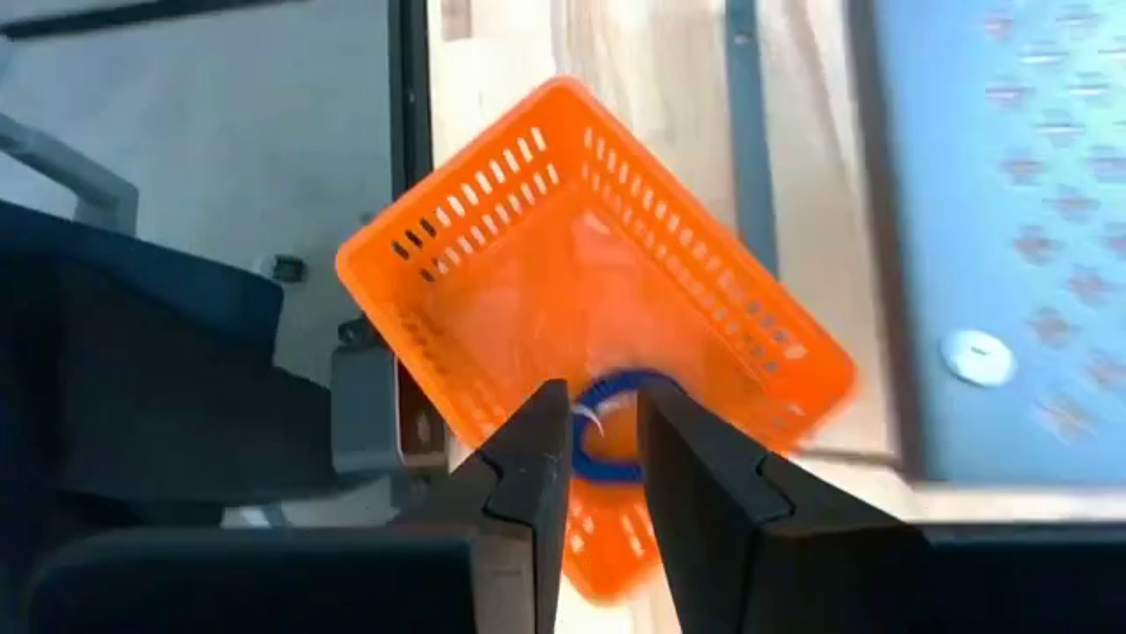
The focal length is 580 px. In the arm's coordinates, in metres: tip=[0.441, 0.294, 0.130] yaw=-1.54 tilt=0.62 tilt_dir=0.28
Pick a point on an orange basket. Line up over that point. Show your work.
Orange basket: at (581, 317)
Where the gripper would land: (643, 433)
Offset right in the image ≈ -0.025 m
Offset up in the image ≈ 0.048 m
Image right, in the arm's axes = (cos(yaw), sin(yaw)) = (cos(-1.54), sin(-1.54)) = (0.031, -1.000)
Image up, in the arm's axes = (-sin(yaw), cos(yaw)) = (1.000, 0.031)
Move = offset right × image right + offset up × image up = -0.025 × (0.031, -1.000) + 0.048 × (1.000, 0.031) = (0.047, 0.026) m
Target = tip + move = (0.441, 0.294) + (0.047, 0.026) = (0.488, 0.320) m
Distance to move = √(0.047² + 0.026²) = 0.054 m
Lined up to begin with (within 0.02 m)? 0.054 ≥ 0.02, so no
